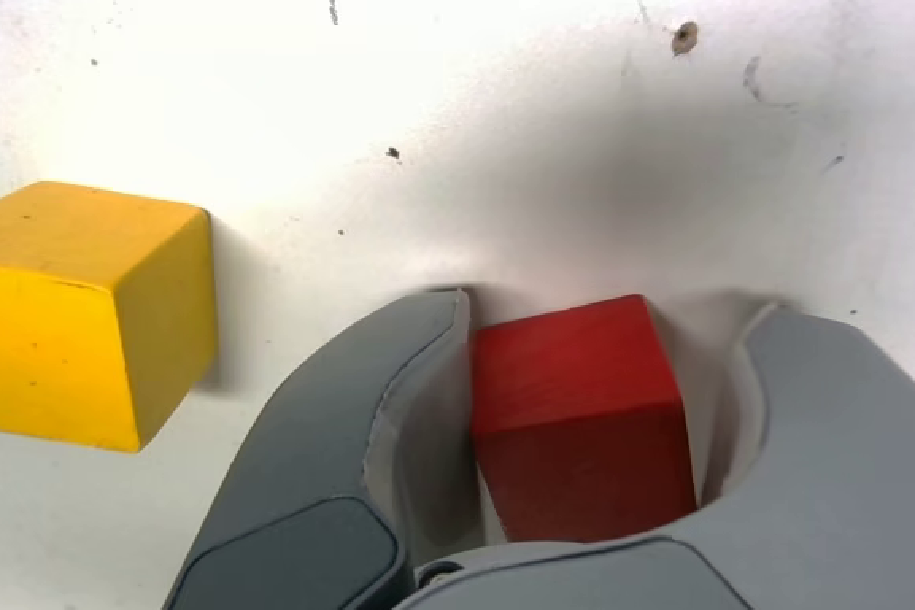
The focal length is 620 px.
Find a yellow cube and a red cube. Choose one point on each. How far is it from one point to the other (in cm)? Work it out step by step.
Yellow cube: pixel (78, 308), depth ~ 10.9 cm
Red cube: pixel (580, 412), depth ~ 11.3 cm
Offset in the image plane ~ 9.1 cm
Depth offset = 11.3 - 10.9 = 0.4 cm
Distance = sqrt(offset in the image plane**2 + depth offset**2) = sqrt(9.1**2 + 0.4**2) = 9.1 cm
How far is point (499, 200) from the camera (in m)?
0.133
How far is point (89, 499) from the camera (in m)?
0.197
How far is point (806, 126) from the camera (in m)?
0.119
